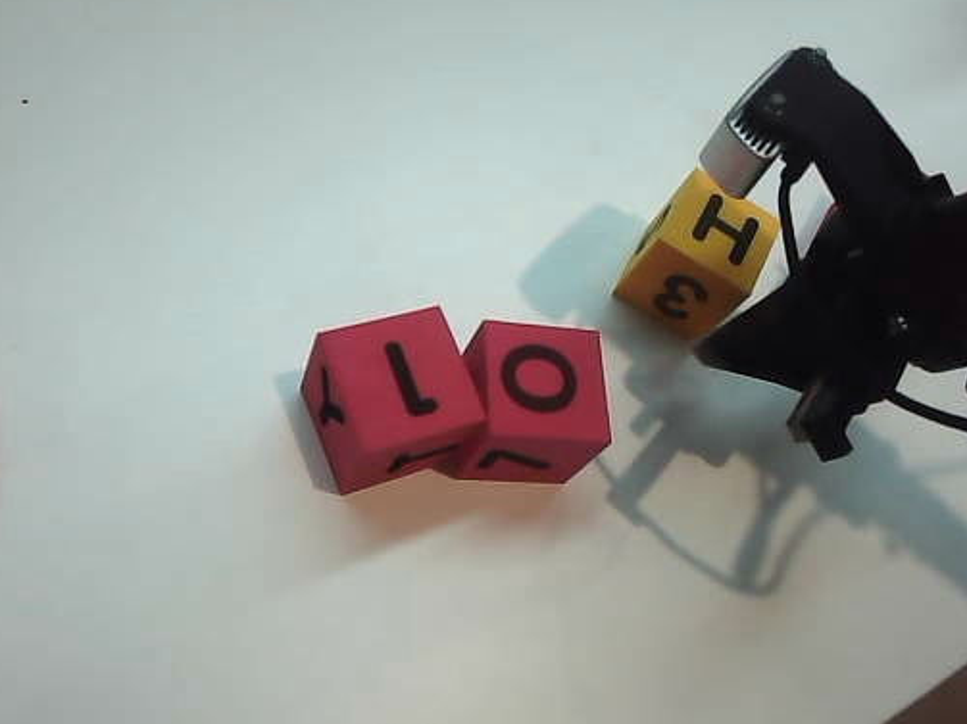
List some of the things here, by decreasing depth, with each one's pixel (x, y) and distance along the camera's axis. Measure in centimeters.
red letter cube: [543, 392]; 33.7 cm
red letter cube: [387, 398]; 31.6 cm

